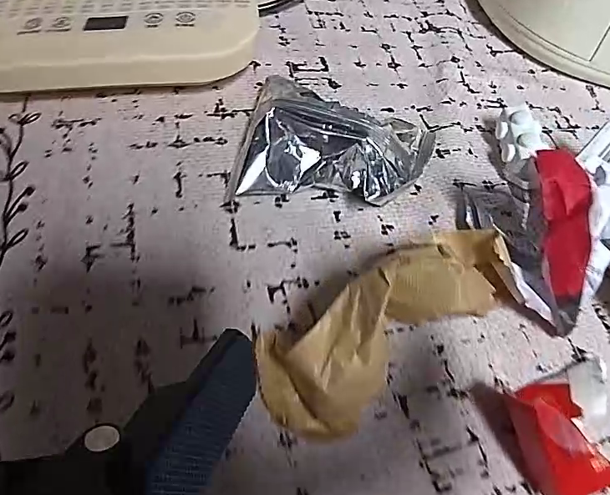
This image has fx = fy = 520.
- Can you tell how far pixel (x=374, y=140) is from the camera, in m?
- The photo places pixel (x=374, y=140) at a depth of 0.22 m.
- Quick one: depth of pixel (x=552, y=321), in m?
- From where the picture was taken, pixel (x=552, y=321) is about 0.19 m away.
- How much distance separates the camera from pixel (x=334, y=415), in m?
- In camera coordinates, pixel (x=334, y=415) has a depth of 0.16 m.
- depth from camera for pixel (x=561, y=330)
(Unit: m)
- Pixel (x=561, y=330) sits 0.19 m from the camera.
